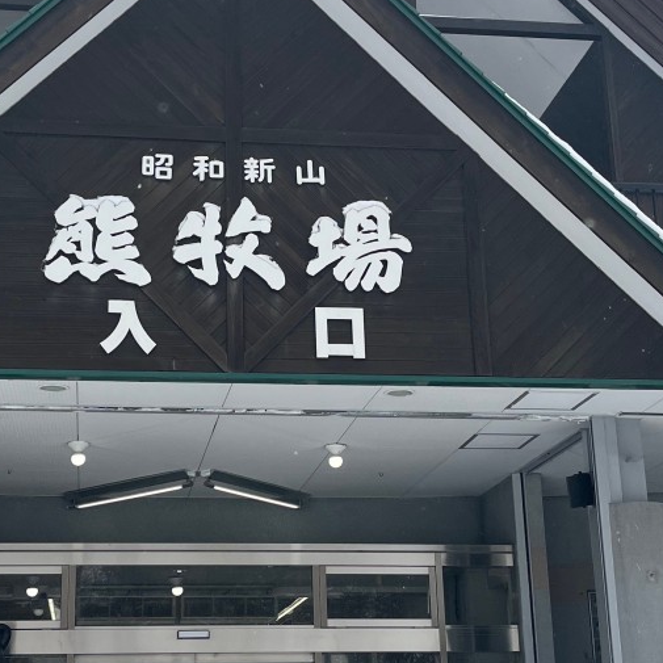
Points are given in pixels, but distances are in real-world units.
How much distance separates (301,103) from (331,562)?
4.31m

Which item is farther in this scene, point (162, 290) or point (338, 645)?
point (338, 645)

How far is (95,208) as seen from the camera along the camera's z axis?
25.1 ft

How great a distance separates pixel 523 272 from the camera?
8.06 metres

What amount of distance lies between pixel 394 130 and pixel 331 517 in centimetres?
429

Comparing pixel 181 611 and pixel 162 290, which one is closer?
pixel 162 290

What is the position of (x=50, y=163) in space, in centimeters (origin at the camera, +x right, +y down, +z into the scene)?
(-175, -105, 767)

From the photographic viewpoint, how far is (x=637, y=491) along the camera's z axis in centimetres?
875

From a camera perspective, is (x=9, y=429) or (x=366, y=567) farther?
(x=366, y=567)

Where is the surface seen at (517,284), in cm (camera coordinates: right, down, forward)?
(118, -30, 802)

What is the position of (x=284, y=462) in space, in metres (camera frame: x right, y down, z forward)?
(-0.38, 1.05, 9.90)

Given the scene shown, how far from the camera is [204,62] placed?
8.12 meters

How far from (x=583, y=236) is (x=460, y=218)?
2.59ft

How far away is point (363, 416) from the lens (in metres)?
8.53

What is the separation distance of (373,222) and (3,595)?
15.3ft

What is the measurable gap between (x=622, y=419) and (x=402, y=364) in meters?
1.99

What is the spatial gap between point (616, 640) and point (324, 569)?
9.86ft

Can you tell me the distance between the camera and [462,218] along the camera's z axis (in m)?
8.10

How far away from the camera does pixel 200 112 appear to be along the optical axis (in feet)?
26.2

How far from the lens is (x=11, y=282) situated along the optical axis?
7.38 m

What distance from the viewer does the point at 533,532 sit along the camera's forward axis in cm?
1061
